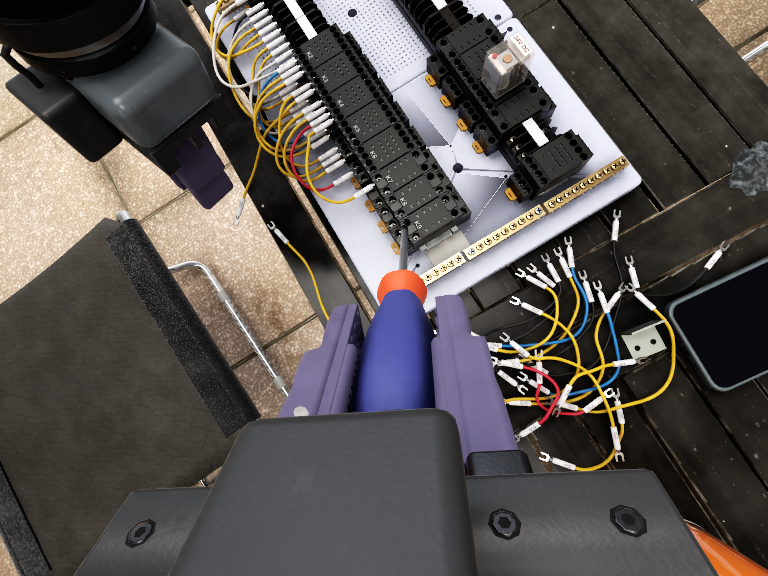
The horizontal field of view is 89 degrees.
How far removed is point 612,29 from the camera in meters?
0.355

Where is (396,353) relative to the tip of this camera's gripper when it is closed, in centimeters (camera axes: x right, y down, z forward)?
(-0.3, 0.3, -3.7)

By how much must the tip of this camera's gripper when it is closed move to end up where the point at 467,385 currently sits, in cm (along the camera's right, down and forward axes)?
(1.5, 0.9, -5.6)

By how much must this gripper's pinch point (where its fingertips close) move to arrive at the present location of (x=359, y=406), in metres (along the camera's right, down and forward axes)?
(-0.013, 0.016, -0.049)

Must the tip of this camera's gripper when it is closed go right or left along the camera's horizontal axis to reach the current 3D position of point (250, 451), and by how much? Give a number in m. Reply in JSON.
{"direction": "left", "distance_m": 0.024}

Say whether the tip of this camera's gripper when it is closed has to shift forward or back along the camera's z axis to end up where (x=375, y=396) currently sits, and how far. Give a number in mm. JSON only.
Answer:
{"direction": "back", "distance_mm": 51}

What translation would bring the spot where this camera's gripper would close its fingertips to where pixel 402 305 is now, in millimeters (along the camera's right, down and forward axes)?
(0, -10, -8)

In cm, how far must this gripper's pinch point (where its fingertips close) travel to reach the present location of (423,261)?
17.8

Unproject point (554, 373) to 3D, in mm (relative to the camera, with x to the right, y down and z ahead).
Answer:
(140, 70, 322)

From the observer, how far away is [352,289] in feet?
1.170

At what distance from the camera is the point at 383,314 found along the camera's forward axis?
0.474 ft

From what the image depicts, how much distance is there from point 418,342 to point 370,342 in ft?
0.052

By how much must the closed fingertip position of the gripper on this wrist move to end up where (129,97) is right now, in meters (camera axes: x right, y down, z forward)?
(-0.119, -0.101, 0.016)

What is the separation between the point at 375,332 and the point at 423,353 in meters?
0.019

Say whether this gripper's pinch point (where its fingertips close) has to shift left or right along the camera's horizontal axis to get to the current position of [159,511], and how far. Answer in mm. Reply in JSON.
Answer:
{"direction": "left", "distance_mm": 47}

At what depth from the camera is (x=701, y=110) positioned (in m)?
0.336

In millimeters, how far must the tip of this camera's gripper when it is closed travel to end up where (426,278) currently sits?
161

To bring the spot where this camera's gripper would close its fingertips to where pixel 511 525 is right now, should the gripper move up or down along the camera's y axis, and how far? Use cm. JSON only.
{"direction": "down", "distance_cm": 1.9}

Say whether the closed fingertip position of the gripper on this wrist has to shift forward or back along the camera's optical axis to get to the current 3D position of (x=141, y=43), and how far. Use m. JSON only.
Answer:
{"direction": "forward", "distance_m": 0.019}

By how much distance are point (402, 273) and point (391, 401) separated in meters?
0.082
